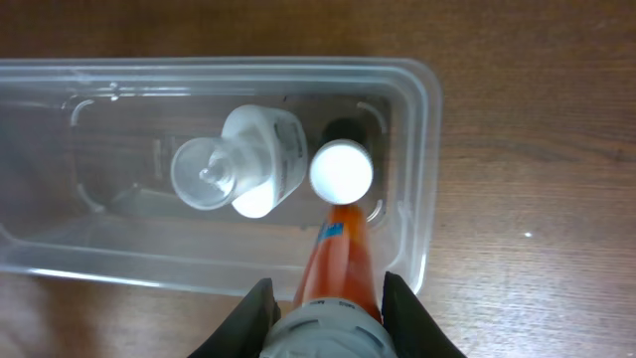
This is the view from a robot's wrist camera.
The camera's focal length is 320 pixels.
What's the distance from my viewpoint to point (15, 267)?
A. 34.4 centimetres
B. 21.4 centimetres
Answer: B
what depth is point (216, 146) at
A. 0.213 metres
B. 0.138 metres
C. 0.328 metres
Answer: B
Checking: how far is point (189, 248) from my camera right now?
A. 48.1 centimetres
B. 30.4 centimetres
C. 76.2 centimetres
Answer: B
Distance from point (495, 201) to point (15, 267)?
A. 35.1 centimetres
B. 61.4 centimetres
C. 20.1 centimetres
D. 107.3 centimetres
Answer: A
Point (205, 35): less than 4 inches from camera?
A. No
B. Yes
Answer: A
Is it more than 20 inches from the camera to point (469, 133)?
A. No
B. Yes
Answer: A
